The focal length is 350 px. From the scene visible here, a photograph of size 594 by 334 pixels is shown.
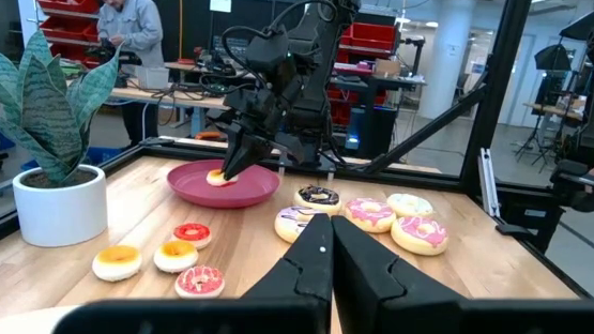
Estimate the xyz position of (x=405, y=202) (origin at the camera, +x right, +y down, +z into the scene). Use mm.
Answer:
(186, 62, 595)

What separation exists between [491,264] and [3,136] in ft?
11.604

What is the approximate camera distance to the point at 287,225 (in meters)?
0.478

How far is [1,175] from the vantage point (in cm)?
254.2

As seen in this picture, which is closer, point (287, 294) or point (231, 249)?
point (287, 294)

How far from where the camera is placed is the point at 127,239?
44.6 centimetres

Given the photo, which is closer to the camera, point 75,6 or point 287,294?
point 287,294

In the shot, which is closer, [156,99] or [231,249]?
[231,249]

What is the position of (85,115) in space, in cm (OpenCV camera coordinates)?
(-25.0, -6.1, 40.9)

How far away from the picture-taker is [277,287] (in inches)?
2.46

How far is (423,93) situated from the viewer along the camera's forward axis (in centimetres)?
454.1

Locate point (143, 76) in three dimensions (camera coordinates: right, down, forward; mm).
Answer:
(-947, -559, 2155)

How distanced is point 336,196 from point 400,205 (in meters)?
0.114

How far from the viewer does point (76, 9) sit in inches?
142.98

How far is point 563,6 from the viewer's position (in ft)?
13.820

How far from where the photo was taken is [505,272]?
1.535 feet

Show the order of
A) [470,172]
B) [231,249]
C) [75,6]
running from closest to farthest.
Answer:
1. [231,249]
2. [470,172]
3. [75,6]

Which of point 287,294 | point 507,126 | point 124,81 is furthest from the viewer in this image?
point 507,126

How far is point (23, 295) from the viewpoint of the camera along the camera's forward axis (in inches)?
13.08

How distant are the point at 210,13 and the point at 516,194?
12.765 feet

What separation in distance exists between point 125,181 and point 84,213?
0.201 m

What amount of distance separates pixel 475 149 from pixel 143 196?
0.652 meters

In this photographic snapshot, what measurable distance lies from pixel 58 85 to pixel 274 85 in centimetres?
27.6
